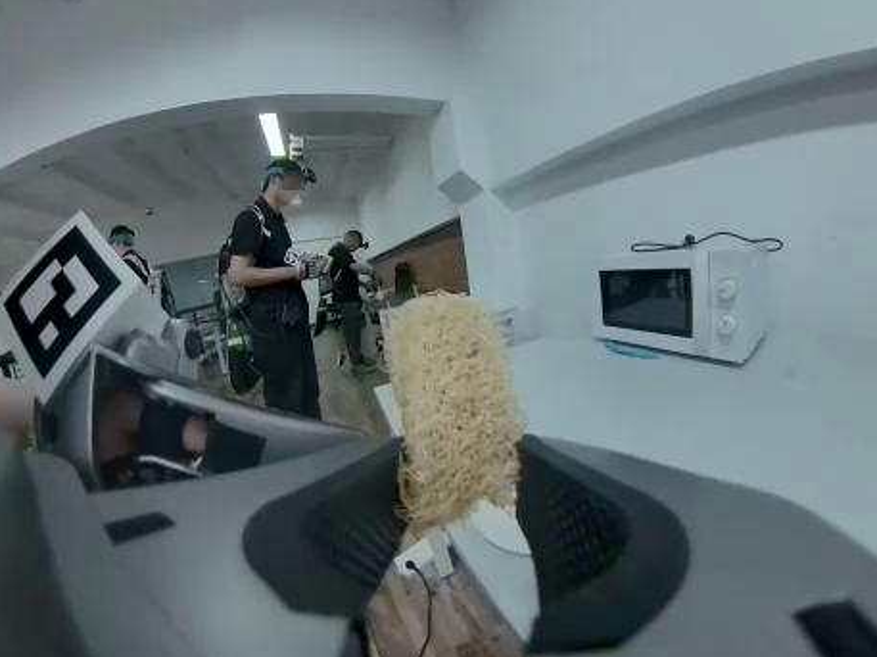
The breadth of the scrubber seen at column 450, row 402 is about 4.5 cm.
